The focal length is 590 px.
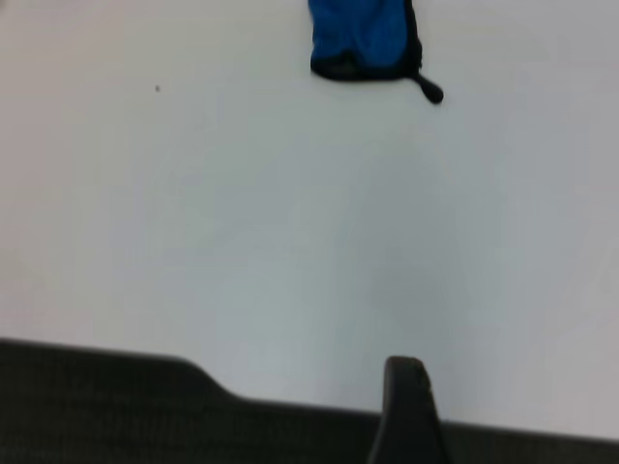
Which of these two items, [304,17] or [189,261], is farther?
[304,17]

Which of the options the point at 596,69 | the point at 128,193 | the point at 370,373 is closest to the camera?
the point at 370,373

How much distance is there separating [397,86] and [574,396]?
308 mm

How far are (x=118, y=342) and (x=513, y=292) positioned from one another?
0.319 m

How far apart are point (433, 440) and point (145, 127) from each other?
491 millimetres

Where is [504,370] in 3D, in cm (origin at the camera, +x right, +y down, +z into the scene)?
(15.5, 10.4, 46.1)

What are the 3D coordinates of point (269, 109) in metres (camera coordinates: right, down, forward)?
(-0.032, -0.118, 0.546)

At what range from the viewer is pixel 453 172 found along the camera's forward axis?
1.724ft

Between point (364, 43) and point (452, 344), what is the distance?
11.39 inches

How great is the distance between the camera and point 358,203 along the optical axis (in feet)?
1.681

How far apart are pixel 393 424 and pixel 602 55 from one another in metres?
0.591

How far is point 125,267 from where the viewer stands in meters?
0.486

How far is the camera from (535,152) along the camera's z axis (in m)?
0.535

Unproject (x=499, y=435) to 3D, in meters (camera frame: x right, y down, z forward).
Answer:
(0.145, 0.148, 0.441)

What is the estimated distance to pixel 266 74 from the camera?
1.835 ft

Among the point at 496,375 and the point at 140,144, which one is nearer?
the point at 496,375

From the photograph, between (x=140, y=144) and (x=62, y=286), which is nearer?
(x=62, y=286)

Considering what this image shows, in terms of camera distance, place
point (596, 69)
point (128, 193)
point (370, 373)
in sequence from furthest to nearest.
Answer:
point (596, 69) > point (128, 193) > point (370, 373)

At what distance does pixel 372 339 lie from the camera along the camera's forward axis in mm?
468

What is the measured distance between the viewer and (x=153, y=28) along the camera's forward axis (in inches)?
22.67

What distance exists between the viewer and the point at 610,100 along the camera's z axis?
0.558 m

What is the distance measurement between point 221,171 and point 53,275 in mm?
163

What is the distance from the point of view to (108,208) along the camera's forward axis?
1.659ft
